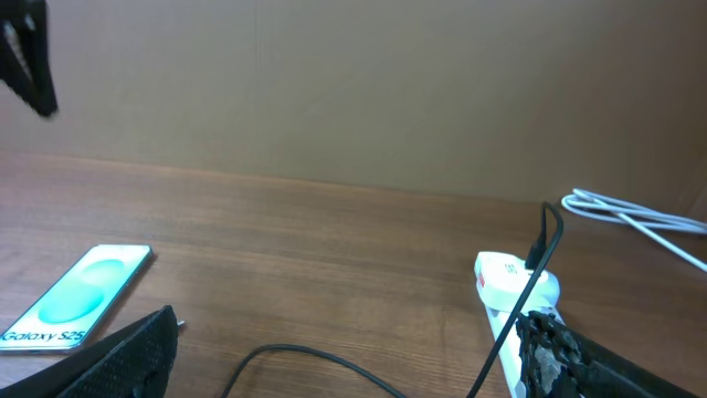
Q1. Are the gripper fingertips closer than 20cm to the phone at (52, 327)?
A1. No

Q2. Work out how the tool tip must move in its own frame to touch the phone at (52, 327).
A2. 25.6cm left, 15.6cm down, 15.6cm forward

